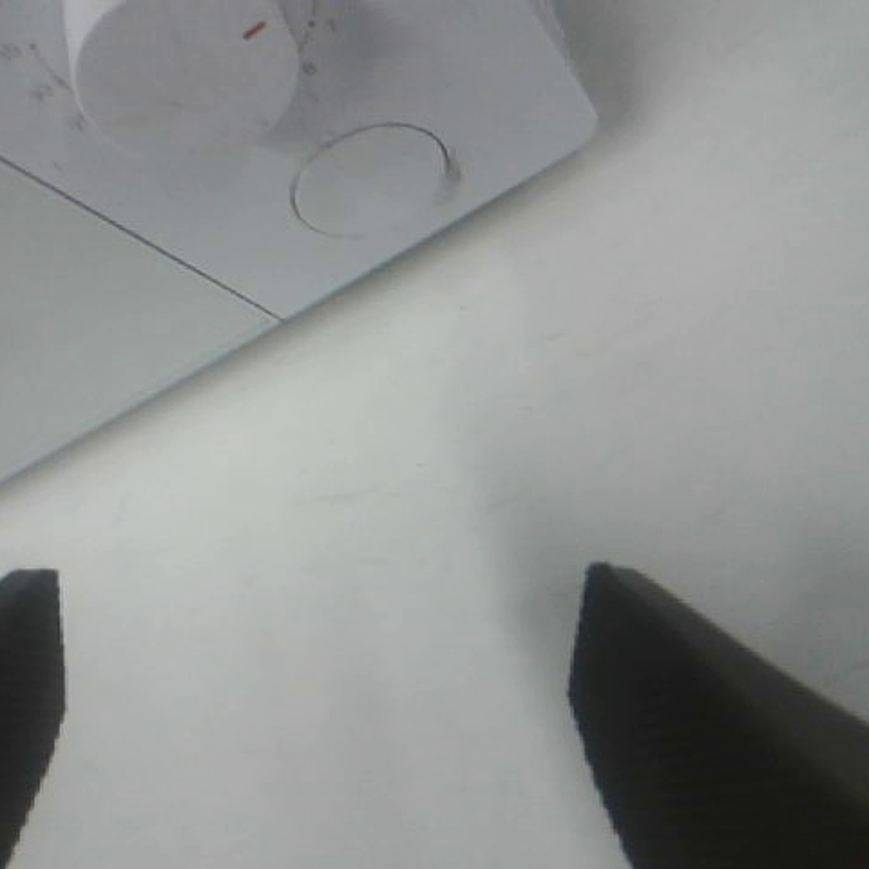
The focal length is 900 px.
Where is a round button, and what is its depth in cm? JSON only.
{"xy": [370, 176], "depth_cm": 20.1}
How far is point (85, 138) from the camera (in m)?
0.175
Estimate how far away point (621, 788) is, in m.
0.106
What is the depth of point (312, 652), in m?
0.231
